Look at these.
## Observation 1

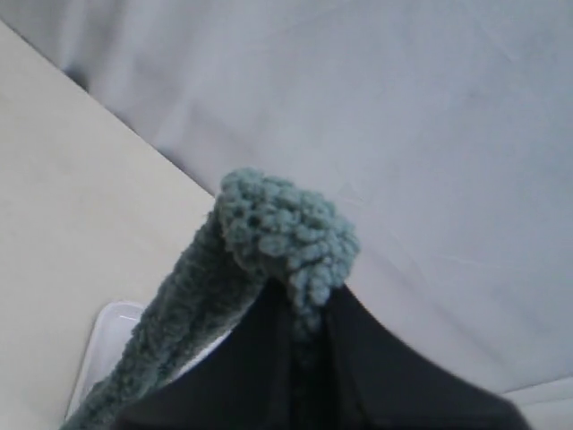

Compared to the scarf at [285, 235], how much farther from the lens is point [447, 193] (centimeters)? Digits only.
50.5
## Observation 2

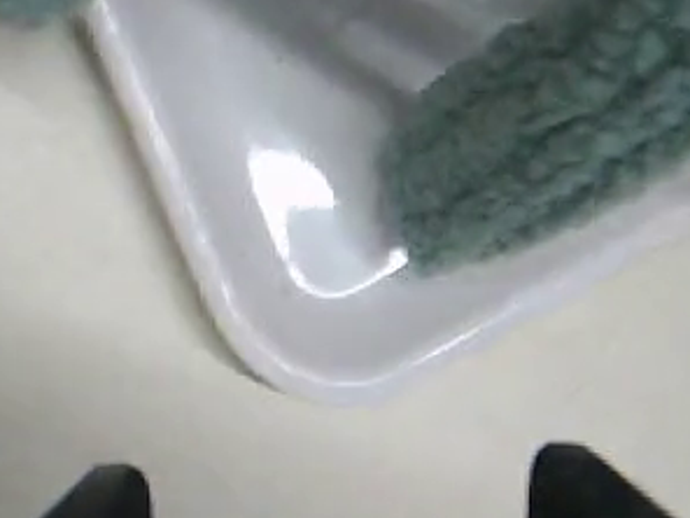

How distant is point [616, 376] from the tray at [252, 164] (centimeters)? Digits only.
10.0
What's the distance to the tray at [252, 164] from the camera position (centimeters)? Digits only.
22.4
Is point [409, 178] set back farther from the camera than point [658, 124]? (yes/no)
yes
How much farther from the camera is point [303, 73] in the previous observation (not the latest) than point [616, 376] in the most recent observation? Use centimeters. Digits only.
33.0
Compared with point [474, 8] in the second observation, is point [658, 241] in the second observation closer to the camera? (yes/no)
no
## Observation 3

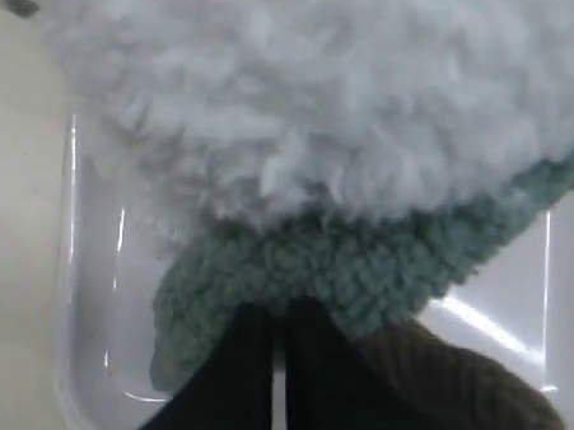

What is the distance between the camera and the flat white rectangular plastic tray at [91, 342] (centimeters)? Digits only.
22.4
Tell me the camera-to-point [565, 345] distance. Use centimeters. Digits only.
24.4
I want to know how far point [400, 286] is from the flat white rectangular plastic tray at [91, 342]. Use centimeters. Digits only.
14.6
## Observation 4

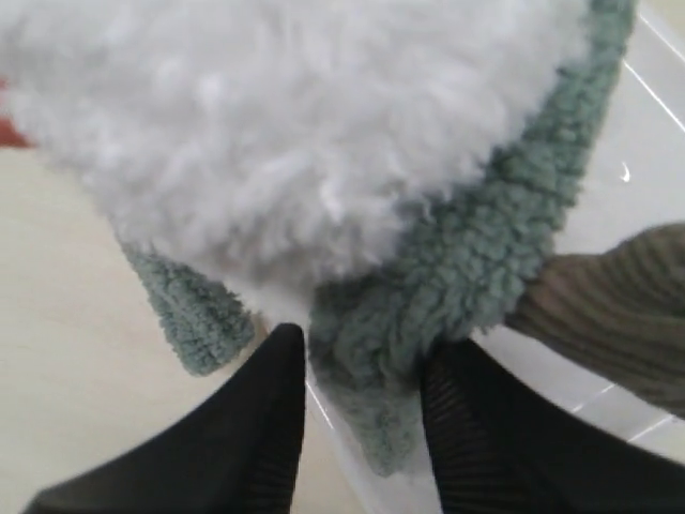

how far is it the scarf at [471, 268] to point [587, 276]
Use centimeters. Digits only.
1.9
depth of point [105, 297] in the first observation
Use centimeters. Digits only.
53.9
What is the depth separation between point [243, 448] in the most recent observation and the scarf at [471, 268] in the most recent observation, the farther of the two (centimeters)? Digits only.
3.0
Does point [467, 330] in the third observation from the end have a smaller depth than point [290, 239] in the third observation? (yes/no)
no
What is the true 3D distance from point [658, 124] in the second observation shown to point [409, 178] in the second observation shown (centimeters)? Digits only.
5.1
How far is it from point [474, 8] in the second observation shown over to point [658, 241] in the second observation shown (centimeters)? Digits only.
11.3
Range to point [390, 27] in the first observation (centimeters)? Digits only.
52.5
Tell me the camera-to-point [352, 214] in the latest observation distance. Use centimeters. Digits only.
8.0
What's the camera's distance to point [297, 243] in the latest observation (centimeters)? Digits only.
8.4
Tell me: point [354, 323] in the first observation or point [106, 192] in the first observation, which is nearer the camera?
point [354, 323] in the first observation
